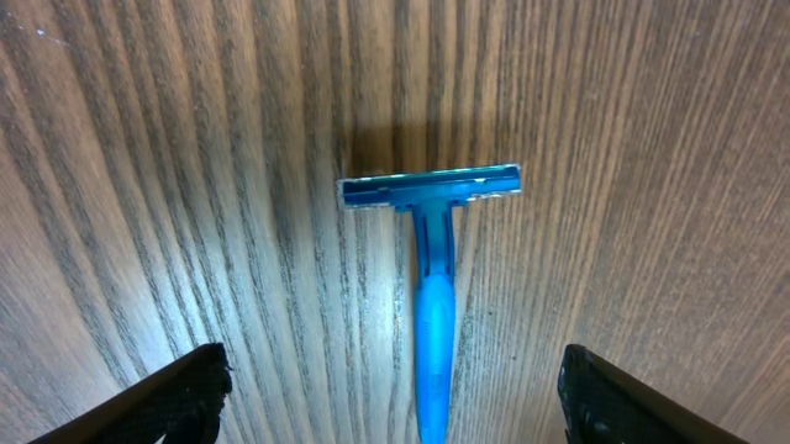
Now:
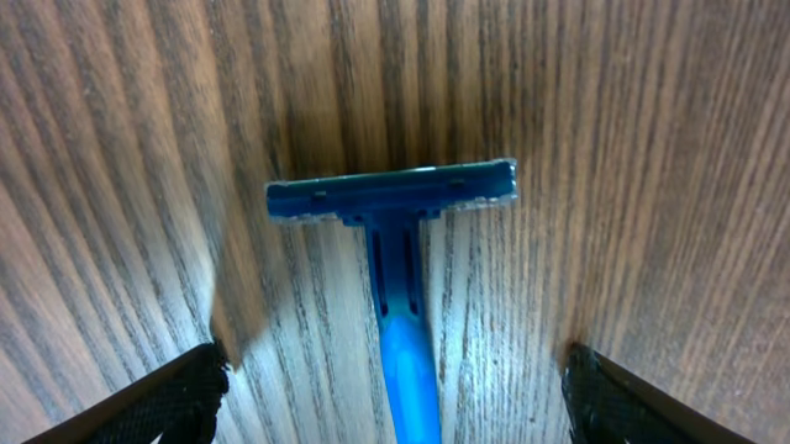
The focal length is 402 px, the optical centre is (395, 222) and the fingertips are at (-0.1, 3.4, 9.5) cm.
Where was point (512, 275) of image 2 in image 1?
[508, 247]
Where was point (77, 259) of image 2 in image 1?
[162, 240]
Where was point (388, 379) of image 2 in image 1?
[419, 324]
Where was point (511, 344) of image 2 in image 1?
[503, 299]
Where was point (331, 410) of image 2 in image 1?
[359, 358]
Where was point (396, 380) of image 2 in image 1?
[428, 323]
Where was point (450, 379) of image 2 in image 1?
[455, 328]
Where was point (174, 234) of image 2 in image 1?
[249, 219]
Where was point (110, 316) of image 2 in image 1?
[183, 286]
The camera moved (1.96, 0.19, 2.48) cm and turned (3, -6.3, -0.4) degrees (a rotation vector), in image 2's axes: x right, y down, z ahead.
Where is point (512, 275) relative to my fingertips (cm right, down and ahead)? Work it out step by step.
In image 1: (508, 247)
Lens distortion: small
Without the rotation = (508, 247) rotated by (-3, 6.3, 0.4) degrees = (558, 271)
Shift in x = 558 − 512 = 46 px
Pixels from centre = 558 − 395 = 163 px
Depth = (focal length × move right − pixels from centre × move ahead) / shift = (402 × 1.96 − 163 × 2.48) / 46 = (787.92 − 404.24) / 46 = 383.68 / 46 = 8.3 cm
Right of the camera = (x − centre x) × depth / focal length = (512 − 395) × 8.3 / 402 = 2.4 cm
Down from the camera = (y − centre y) × depth / focal length = (275 − 222) × 8.3 / 402 = 1.1 cm
Offset = (right, down, depth) − fingertips = (2.4, 1.1, 8.3) − (-0.1, 3.4, 9.5) = (2.5, -2.3, -1.2) cm
If I closed now, would that point be between the fingertips? no
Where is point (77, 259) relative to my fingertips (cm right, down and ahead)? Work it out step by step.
In image 1: (162, 240)
Lens distortion: small
Without the rotation = (162, 240) rotated by (-3, 6.3, 0.4) degrees = (217, 258)
Shift in x = 217 − 77 = 140 px
Pixels from centre = 217 − 395 = -178 px
Depth = (focal length × move right − pixels from centre × move ahead) / shift = (402 × 1.96 − (-178) × 2.48) / 140 = (787.92 − (-441.44)) / 140 = 1229.36 / 140 = 8.8 cm
Right of the camera = (x − centre x) × depth / focal length = (77 − 395) × 8.8 / 402 = -7.0 cm
Down from the camera = (y − centre y) × depth / focal length = (259 − 222) × 8.8 / 402 = 0.8 cm
Offset = (right, down, depth) − fingertips = (-7.0, 0.8, 8.8) − (-0.1, 3.4, 9.5) = (-6.9, -2.6, -0.7) cm
If I closed now, would that point be between the fingertips? no
